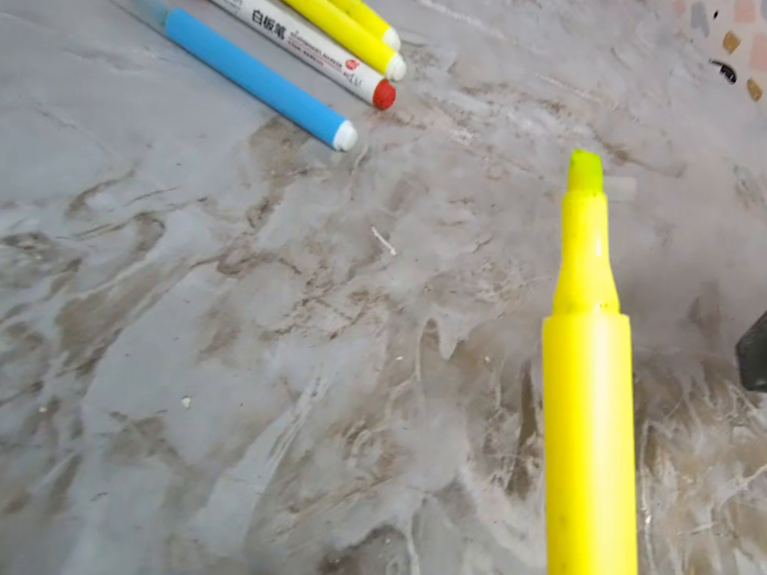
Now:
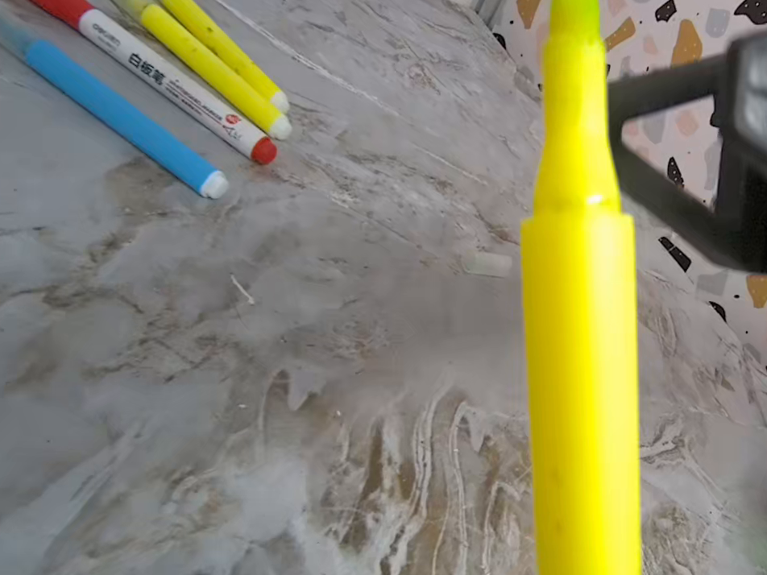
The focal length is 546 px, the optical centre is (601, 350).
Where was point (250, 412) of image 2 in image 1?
[408, 364]
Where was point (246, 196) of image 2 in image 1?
[374, 145]
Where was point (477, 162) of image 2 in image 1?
[587, 78]
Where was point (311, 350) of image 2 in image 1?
[454, 297]
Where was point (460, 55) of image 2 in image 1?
out of view
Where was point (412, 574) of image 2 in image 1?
hidden
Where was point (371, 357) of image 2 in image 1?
[510, 299]
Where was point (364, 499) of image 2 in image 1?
[522, 445]
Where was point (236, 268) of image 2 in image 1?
[375, 219]
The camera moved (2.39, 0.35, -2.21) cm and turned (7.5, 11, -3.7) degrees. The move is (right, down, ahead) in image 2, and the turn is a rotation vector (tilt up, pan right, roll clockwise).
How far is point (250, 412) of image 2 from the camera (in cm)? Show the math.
Same point in image 1: (408, 364)
Lens distortion: small
Without the rotation = (408, 364) rotated by (-7.5, -11, 3.7) degrees = (274, 424)
Shift in x = 274 - 250 = 24 px
Pixels from centre = 274 - 601 = -327 px
Depth = (focal length × move right - pixels from centre × move ahead) / shift = (546 × 2.39 - (-327) × (-2.21)) / 24 = (1304.94 - 722.67) / 24 = 582.27 / 24 = 24.3 cm
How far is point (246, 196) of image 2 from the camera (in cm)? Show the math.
Same point in image 1: (374, 145)
Lens distortion: small, but non-square pixels can throw off triangulation
Estimated depth ≈ 30.9 cm
